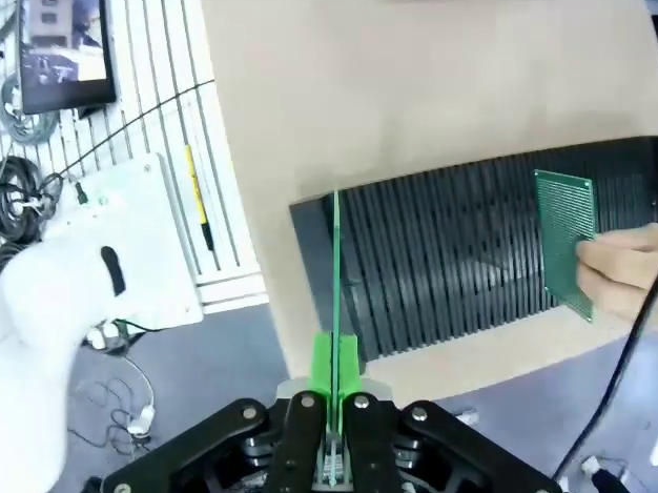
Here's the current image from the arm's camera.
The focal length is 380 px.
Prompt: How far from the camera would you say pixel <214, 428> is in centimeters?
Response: 9 cm.

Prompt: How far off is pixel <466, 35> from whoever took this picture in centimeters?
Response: 33 cm.

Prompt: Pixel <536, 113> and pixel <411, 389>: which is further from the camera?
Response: Pixel <411, 389>.

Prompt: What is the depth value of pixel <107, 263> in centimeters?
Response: 35 cm.

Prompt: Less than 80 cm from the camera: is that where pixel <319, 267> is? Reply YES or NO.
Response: YES.

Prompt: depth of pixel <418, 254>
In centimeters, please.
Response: 36 cm.

